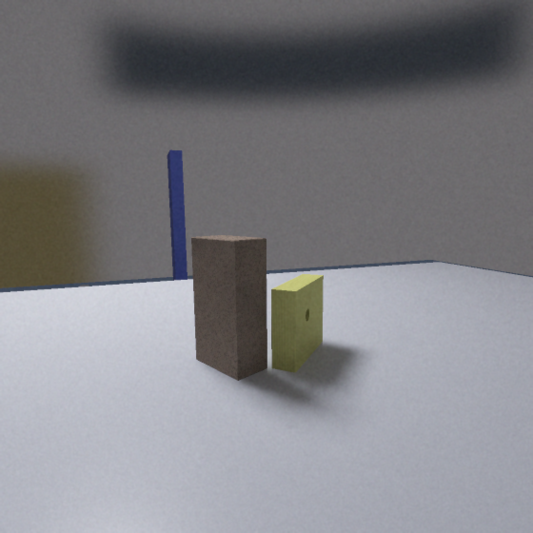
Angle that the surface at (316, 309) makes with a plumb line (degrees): 0°
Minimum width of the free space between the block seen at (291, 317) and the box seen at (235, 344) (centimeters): 0.4 cm
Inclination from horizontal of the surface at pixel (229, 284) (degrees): 90°
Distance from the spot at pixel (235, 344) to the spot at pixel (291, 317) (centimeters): 6.0 cm
